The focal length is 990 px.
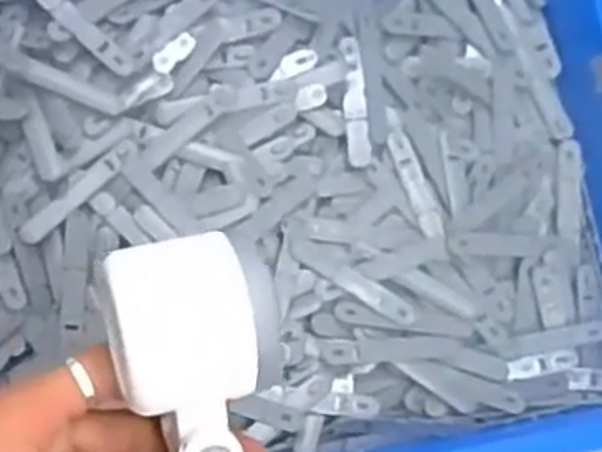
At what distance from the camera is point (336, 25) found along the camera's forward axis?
0.692 metres

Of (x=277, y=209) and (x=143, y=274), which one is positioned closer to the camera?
(x=143, y=274)

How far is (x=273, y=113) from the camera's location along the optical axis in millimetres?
661

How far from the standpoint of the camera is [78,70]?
636mm

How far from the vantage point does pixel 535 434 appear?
2.080 ft

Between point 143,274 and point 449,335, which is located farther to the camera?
point 449,335

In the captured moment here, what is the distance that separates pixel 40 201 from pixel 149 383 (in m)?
0.322

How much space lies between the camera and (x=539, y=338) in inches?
26.40

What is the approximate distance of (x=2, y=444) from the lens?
334 millimetres

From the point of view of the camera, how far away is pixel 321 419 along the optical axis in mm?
625

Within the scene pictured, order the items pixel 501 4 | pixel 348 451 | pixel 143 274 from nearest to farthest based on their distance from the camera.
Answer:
pixel 143 274, pixel 348 451, pixel 501 4

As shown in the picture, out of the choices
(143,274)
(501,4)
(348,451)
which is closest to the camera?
(143,274)

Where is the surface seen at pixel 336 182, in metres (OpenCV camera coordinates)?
(0.024, -0.028, 0.674)

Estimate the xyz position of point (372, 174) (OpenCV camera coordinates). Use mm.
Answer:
(48, -34, 678)

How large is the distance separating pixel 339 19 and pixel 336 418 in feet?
0.888

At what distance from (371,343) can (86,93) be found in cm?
24.3

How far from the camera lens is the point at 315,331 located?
25.14 inches

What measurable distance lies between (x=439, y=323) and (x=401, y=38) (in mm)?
198

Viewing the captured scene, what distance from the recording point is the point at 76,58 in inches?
25.04

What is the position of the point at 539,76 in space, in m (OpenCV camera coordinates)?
(0.165, -0.102, 0.705)

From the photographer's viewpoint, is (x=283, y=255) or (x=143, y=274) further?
(x=283, y=255)

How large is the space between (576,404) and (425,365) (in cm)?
10.9

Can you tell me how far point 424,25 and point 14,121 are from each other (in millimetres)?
285
